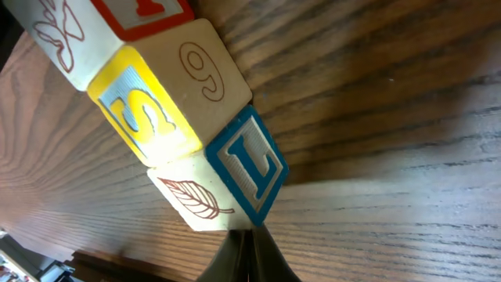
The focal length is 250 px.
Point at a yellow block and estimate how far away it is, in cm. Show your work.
Pixel: (126, 90)
Endpoints: (107, 65), (174, 158)
Size in the image = √((174 - 107)² + (158 - 65)²) = 115 px
Real size ≈ 2.9 cm
Distance from the camera = focal length · real size / size in the image = 250 · 2.9 / 115 = 6.3 cm
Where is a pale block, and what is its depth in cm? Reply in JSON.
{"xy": [169, 91], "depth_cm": 6.0}
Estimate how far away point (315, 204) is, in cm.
10.1
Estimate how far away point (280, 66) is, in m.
0.076
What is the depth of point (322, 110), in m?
0.078
